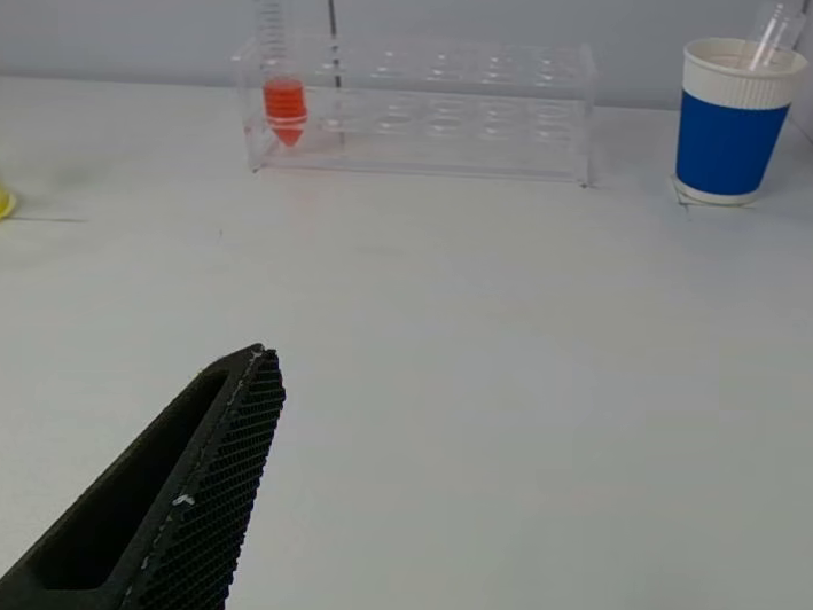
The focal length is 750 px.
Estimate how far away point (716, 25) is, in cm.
63.3
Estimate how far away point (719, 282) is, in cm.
42.5
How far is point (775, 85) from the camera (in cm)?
44.8
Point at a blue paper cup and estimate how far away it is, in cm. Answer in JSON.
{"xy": [735, 100], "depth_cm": 45.4}
